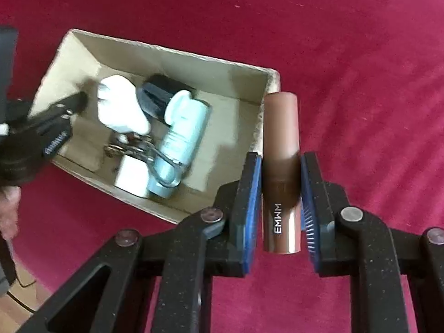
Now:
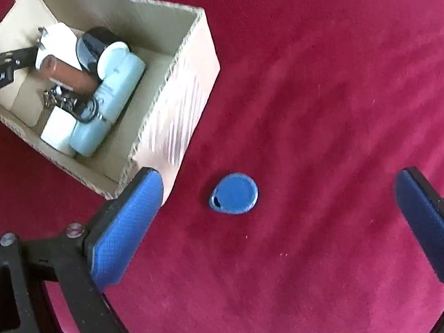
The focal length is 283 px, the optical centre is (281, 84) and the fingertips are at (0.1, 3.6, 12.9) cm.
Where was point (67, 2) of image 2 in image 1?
[116, 51]
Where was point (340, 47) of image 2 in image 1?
[376, 80]
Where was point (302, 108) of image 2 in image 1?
[349, 138]
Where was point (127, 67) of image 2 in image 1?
[194, 113]
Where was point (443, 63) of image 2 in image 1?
out of view
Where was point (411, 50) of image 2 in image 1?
[434, 78]
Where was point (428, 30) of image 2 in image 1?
out of view
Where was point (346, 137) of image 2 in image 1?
[386, 160]
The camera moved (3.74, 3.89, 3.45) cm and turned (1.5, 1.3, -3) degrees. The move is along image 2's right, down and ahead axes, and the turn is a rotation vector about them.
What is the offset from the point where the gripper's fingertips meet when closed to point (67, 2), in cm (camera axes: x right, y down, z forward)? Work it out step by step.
In image 1: (116, 51)
Lens distortion: too large to triangulate
Estimated depth: about 19.5 cm
Right of the camera: about -19.5 cm
Down from the camera: about -7.5 cm
From the fingertips = (right, down, depth) - fingertips = (-19.5, -7.5, 19.5) - (0.1, 3.6, 12.9) = (-19.6, -11.1, 6.6) cm
If I closed now, would that point be between the fingertips? no
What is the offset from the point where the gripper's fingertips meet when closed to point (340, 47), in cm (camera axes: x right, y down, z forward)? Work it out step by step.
In image 1: (376, 80)
Lens distortion: small
Corrected for the turn = (376, 80) rotated by (-1.5, -1.3, 3) degrees = (369, 92)
Shift in y = 92 - 47 = 45 px
Pixels from centre = 92 - 84 = 8 px
Depth = (focal length * move down - pixels from centre * move ahead) / shift = (283 * 3.89 - 8 * 3.45) / 45 = (1100.87 - 27.6) / 45 = 1073.27 / 45 = 23.9 cm
Right of the camera: about 5.1 cm
Down from the camera: about -3.2 cm
From the fingertips = (right, down, depth) - fingertips = (5.1, -3.2, 23.9) - (0.1, 3.6, 12.9) = (5.0, -6.8, 11.0) cm
If I closed now, would that point be between the fingertips? no
